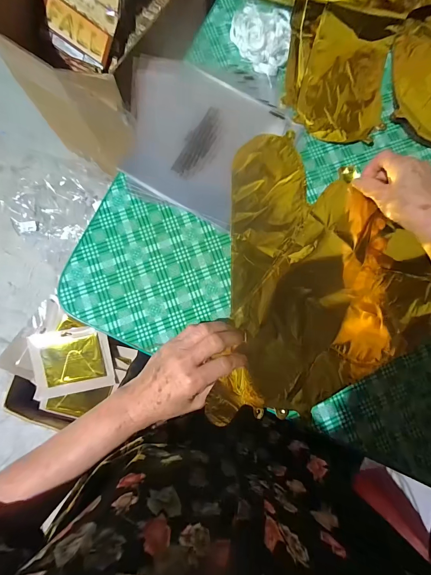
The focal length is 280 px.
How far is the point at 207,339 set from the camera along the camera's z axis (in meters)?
0.321

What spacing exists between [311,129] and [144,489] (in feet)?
1.605

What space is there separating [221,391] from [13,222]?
1.106 metres

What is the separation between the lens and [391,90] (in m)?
0.432

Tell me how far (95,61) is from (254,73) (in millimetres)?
655

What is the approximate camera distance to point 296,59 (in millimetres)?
424

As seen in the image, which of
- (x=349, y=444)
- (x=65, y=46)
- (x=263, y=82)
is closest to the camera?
(x=349, y=444)

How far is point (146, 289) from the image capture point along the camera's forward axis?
0.372 meters

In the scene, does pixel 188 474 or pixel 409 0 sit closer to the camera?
pixel 188 474

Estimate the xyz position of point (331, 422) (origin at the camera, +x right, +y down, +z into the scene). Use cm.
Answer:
(14.8, 17.1, 36.2)

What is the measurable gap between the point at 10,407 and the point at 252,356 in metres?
0.677

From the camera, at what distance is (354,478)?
1.113ft

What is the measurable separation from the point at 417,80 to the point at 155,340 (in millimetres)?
571

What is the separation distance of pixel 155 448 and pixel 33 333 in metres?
0.529

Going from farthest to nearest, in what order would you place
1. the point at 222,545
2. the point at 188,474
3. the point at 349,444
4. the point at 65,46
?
the point at 65,46
the point at 349,444
the point at 188,474
the point at 222,545

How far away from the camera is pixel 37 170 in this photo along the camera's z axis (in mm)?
1108

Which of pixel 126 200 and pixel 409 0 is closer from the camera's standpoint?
pixel 126 200

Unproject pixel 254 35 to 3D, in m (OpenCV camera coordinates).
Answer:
(0.058, -0.379, 0.409)

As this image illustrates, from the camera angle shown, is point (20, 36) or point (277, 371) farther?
point (20, 36)

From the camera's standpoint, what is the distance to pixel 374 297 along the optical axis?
1.300ft

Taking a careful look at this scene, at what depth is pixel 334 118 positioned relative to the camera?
0.422 meters

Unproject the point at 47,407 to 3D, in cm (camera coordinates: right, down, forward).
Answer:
(-43.0, 30.6, 71.6)

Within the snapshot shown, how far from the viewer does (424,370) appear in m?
0.383
